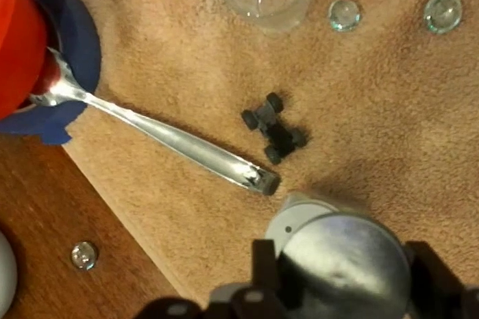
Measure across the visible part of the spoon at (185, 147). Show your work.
True size ≈ 16.6 cm
Opposite edges: (47, 78), (274, 191)
Size in the image = √((274 − 47)² + (191 − 78)²) = 254 px
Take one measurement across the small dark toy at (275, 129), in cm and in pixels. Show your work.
True size ≈ 3.5 cm
Opposite edges: (260, 106), (290, 152)
Size in the image = √((290 − 260)² + (152 − 106)²) = 55 px
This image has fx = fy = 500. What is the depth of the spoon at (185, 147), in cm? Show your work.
Depth = focal length × true size ÷ size in the image = 500 × 16.6 ÷ 254 = 32.7 cm
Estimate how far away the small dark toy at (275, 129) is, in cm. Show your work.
Depth = focal length × true size ÷ size in the image = 500 × 3.5 ÷ 55 = 31.8 cm
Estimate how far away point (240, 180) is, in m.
0.325
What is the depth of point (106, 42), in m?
0.347
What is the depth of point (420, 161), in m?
0.304
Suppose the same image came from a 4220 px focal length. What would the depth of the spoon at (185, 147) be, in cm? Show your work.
Depth = focal length × true size ÷ size in the image = 4220 × 16.6 ÷ 254 = 275.8 cm
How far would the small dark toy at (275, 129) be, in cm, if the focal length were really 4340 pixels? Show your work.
Depth = focal length × true size ÷ size in the image = 4340 × 3.5 ÷ 55 = 276.2 cm
